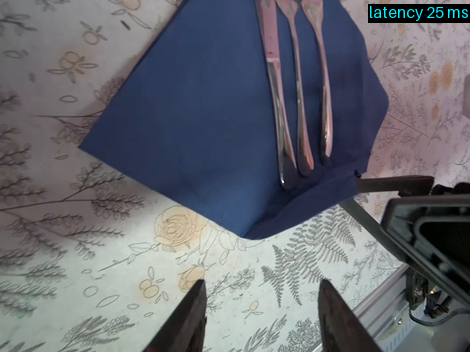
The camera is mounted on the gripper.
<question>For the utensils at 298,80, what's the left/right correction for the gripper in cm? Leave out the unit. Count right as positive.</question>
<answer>3.0</answer>
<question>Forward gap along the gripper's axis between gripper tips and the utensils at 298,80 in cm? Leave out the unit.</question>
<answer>12.3</answer>
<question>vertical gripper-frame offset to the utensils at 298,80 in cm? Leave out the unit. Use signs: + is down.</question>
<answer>-6.6</answer>
